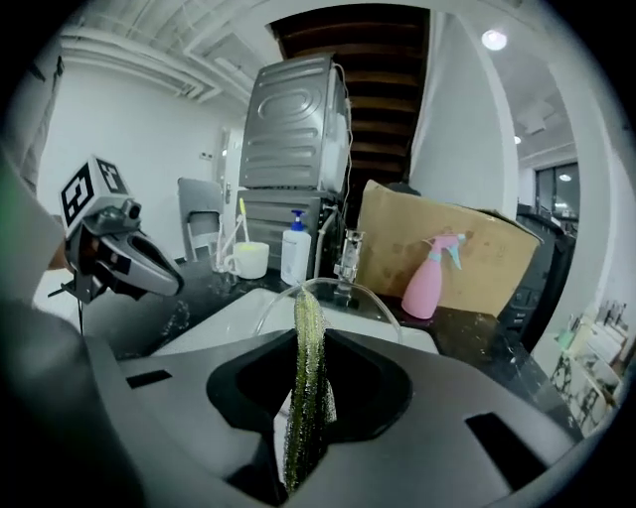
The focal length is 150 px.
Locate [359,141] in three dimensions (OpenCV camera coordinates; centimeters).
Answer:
(57.3, -149.3, 167.8)

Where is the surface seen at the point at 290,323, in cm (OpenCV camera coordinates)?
(-5.8, 16.1, 31.9)

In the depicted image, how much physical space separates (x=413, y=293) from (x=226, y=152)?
2.803 metres

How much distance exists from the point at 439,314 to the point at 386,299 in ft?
0.502

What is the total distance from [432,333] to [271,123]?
3.408 feet

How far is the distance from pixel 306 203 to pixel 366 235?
1.244ft

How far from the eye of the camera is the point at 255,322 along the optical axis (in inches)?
12.68

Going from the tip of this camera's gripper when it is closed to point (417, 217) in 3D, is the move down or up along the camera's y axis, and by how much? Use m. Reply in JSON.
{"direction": "up", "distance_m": 0.137}

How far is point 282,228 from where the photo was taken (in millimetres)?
740

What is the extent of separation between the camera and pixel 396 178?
6.378 ft

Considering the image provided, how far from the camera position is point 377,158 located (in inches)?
71.66

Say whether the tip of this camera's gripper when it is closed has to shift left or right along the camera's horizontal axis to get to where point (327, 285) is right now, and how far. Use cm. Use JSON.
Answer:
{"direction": "right", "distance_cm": 3.8}

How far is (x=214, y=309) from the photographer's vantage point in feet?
0.842

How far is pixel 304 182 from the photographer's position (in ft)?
2.137

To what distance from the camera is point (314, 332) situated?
95 mm

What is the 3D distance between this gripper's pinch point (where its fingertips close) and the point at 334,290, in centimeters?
28.8

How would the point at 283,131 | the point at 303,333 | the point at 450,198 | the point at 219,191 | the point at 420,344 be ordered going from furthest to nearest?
1. the point at 219,191
2. the point at 450,198
3. the point at 283,131
4. the point at 420,344
5. the point at 303,333

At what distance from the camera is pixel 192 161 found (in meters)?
1.421

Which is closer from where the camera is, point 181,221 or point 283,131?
point 283,131

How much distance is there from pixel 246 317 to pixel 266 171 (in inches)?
26.84

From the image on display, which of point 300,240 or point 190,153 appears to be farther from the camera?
point 190,153

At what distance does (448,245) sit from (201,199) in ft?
7.280

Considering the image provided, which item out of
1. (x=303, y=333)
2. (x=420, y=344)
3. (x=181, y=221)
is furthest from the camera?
(x=181, y=221)

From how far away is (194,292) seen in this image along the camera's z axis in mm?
289

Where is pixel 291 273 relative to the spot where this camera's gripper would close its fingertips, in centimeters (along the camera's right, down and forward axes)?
(-5.7, 0.0, 28.0)

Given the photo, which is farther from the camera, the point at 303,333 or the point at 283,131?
the point at 283,131

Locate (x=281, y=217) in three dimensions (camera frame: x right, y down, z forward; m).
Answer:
(-0.172, -0.179, 0.728)
